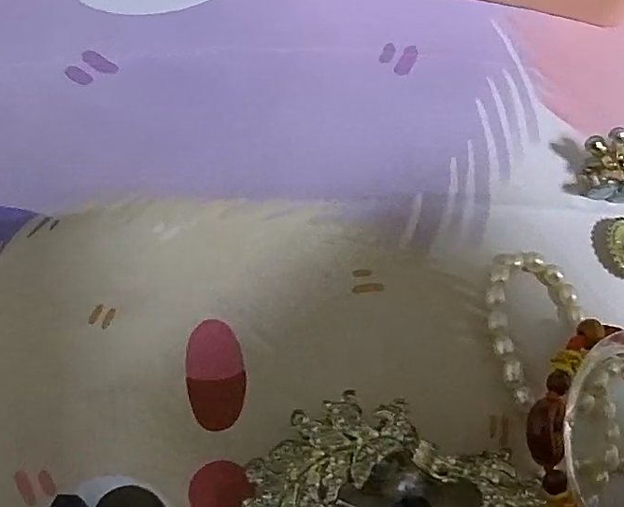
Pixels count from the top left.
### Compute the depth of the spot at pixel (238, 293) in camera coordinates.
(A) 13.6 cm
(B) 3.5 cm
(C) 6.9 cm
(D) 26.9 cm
(A) 13.6 cm

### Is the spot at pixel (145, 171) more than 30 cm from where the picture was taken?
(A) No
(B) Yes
(A) No

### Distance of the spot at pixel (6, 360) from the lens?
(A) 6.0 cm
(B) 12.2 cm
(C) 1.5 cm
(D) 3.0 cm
(B) 12.2 cm

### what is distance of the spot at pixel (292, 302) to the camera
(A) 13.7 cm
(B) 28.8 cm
(A) 13.7 cm

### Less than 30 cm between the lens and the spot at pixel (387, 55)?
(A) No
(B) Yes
(B) Yes

